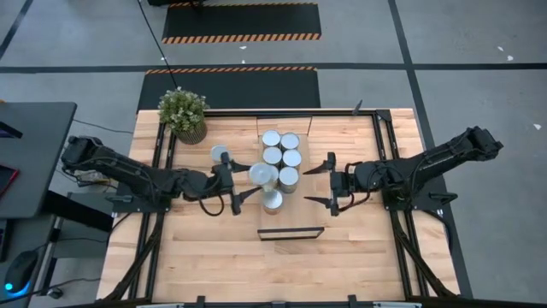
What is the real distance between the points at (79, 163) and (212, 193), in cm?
33.5
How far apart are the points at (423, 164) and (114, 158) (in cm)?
80.0
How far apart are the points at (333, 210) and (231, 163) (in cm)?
31.8
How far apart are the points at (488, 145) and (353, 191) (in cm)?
36.5
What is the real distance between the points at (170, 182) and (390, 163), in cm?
60.0
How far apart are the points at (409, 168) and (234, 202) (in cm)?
47.9
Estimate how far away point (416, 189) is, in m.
0.889
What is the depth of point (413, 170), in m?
0.721
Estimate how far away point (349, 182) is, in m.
0.752
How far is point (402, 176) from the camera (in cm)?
72.4
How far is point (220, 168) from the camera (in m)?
0.717
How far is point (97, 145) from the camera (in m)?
0.691
